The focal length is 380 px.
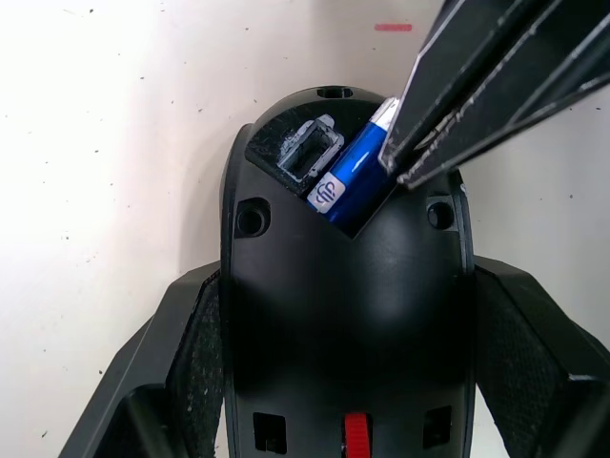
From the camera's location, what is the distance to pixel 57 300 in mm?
101

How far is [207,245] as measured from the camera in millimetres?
102

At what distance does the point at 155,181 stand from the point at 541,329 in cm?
9.6

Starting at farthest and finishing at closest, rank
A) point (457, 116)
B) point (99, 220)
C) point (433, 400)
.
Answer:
point (99, 220) > point (433, 400) > point (457, 116)

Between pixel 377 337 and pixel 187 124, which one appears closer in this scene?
pixel 377 337

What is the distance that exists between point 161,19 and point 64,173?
54 millimetres

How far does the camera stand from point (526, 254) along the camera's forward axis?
0.104 m

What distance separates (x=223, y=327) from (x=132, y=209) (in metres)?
0.046

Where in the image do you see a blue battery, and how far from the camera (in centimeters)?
[348,182], 8.1 centimeters

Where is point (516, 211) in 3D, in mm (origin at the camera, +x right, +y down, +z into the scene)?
(58, -6, 105)

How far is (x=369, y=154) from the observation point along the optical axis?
8.3 cm

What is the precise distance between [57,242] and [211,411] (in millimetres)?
66

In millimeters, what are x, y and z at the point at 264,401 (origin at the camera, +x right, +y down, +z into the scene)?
(-9, 36, 81)

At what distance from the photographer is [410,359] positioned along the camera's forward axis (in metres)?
0.081

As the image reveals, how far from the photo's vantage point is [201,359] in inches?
2.71

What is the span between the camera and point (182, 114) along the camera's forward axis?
107mm

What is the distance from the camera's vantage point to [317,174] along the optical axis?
0.079m

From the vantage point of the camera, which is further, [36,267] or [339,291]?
[36,267]
